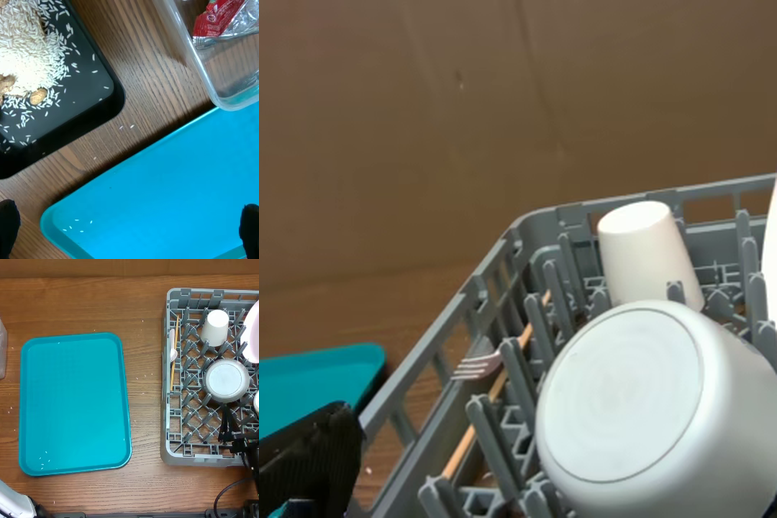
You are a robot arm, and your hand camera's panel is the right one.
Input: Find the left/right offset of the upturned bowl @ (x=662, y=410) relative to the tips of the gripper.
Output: right 32 mm
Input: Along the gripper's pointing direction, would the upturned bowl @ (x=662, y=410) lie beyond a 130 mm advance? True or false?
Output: false
